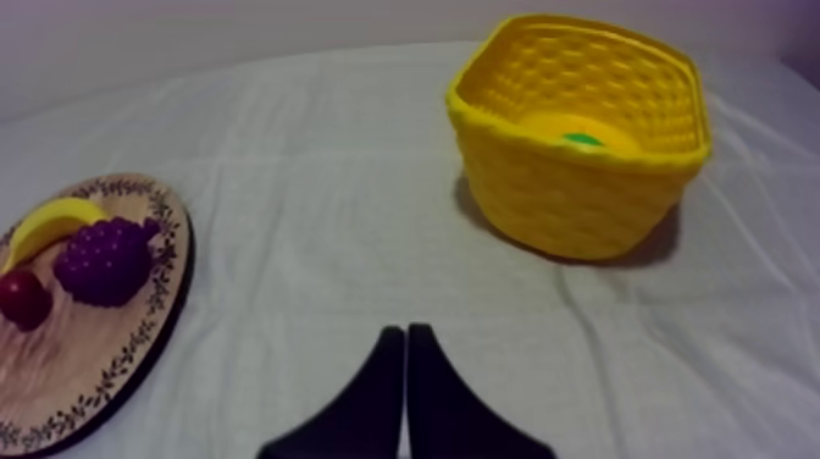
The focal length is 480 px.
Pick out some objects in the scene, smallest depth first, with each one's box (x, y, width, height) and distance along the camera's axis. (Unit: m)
- round wooden board: [0, 173, 193, 284], 0.259 m
- purple grape bunch: [54, 217, 106, 89], 0.283 m
- red fruit: [0, 270, 52, 61], 0.287 m
- yellow banana: [0, 198, 109, 75], 0.346 m
- yellow basket: [447, 16, 263, 244], 0.354 m

